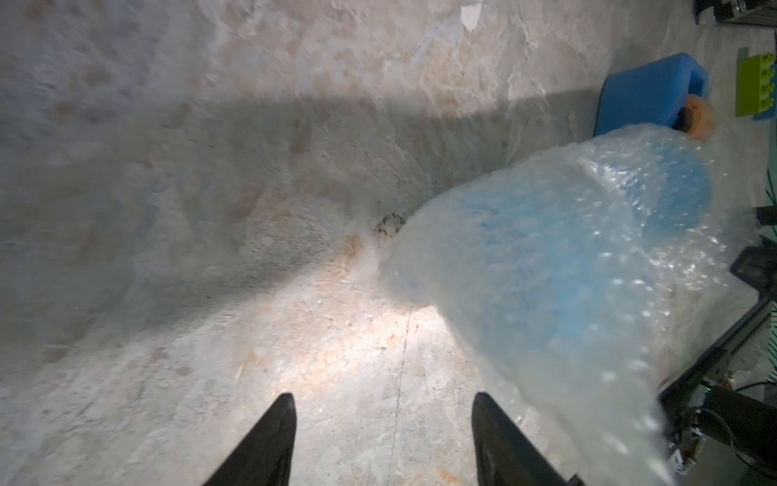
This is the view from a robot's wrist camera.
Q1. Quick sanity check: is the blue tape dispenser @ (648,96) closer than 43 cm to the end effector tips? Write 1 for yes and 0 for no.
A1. 1

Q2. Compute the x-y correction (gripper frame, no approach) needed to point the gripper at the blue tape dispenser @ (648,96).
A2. 20.2 cm right / 9.1 cm up

